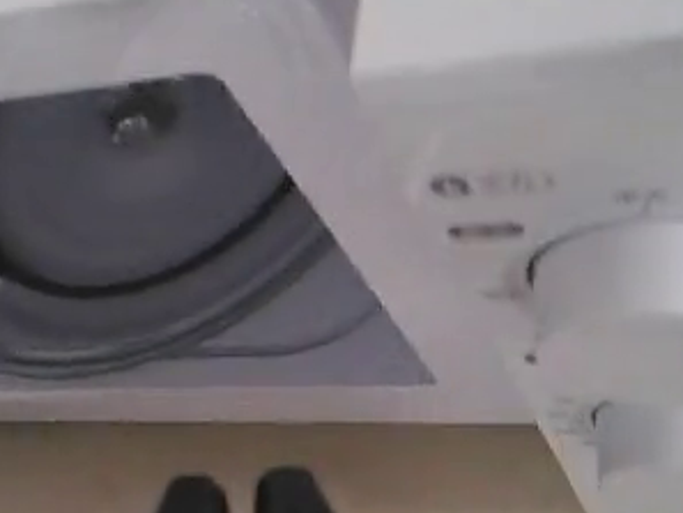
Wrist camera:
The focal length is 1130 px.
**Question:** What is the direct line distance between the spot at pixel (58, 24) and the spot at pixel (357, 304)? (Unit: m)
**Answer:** 0.208 m.

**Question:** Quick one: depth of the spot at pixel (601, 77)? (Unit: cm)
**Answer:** 16.7 cm.

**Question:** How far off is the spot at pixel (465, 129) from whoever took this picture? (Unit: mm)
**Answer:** 180 mm.

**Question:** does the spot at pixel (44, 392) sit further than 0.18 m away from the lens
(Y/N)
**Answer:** Y.

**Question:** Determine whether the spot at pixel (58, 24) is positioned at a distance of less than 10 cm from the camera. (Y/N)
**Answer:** N.

